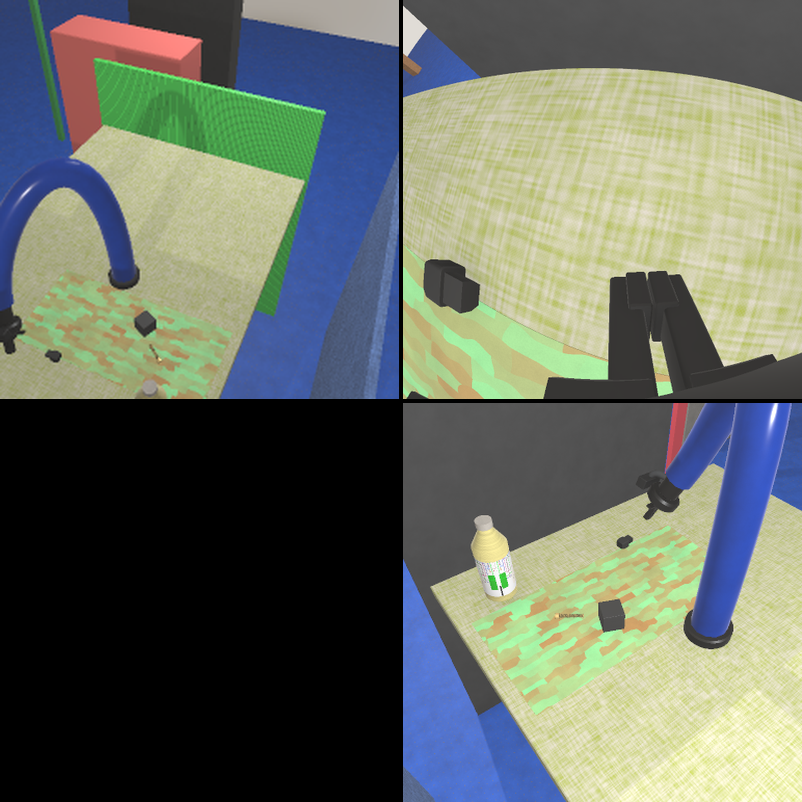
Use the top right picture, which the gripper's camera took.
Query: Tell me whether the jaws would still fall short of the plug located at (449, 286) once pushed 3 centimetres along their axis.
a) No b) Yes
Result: a) No
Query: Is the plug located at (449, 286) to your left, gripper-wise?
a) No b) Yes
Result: b) Yes
